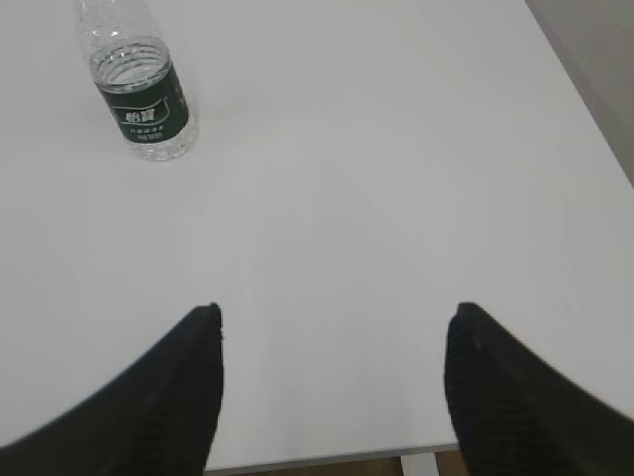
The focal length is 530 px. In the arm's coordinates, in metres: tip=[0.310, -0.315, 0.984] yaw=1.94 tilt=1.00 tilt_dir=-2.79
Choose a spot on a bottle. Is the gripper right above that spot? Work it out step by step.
Bottle: at (123, 49)
Where the gripper would land: (313, 464)
Offset right in the image ≈ -0.137 m
Offset up in the image ≈ 0.265 m
Image right, in the arm's axes = (cos(yaw), sin(yaw)) = (cos(1.94), sin(1.94)) = (-0.361, 0.933)
Image up, in the arm's axes = (-sin(yaw), cos(yaw)) = (-0.933, -0.361)
Move = offset right × image right + offset up × image up = -0.137 × (-0.361, 0.933) + 0.265 × (-0.933, -0.361) = (-0.198, -0.223) m
New position = tip + move = (0.310, -0.315) + (-0.198, -0.223) = (0.112, -0.538) m
Length of the move = √((-0.198)² + (-0.223)²) = 0.298 m
Lined up (within 0.02 m)? 0.298 ≥ 0.02, so no
